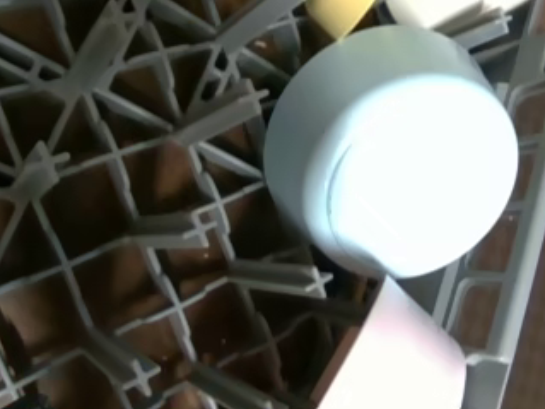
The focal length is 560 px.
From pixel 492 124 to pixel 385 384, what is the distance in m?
0.116

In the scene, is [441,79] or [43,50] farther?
[43,50]

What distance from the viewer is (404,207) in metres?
0.234

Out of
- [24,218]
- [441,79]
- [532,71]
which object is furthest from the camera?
[532,71]

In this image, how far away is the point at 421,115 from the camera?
0.220m

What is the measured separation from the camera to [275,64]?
306mm

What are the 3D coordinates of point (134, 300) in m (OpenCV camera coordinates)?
(-0.066, 0.046, 0.269)

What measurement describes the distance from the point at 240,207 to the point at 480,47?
19.9 centimetres

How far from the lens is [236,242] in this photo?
29.5 cm

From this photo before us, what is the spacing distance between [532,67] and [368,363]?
0.714ft

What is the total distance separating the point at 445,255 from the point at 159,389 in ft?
0.498

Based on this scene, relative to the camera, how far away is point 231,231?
11.55 inches

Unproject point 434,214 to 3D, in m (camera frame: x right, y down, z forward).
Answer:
(0.071, 0.005, 0.240)

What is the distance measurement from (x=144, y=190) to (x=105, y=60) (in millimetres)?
75

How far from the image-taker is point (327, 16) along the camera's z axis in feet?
0.752

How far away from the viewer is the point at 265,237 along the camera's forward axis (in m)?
0.303

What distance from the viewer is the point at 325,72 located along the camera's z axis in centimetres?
23.7

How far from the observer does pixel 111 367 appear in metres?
0.207

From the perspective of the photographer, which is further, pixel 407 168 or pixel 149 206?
pixel 149 206

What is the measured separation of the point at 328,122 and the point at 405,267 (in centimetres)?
7.6

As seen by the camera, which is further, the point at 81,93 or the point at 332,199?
the point at 81,93

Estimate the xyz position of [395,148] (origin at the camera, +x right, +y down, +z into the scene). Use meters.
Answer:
(0.050, -0.023, 0.222)

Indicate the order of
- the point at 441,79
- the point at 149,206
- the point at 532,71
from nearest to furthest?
the point at 441,79
the point at 149,206
the point at 532,71
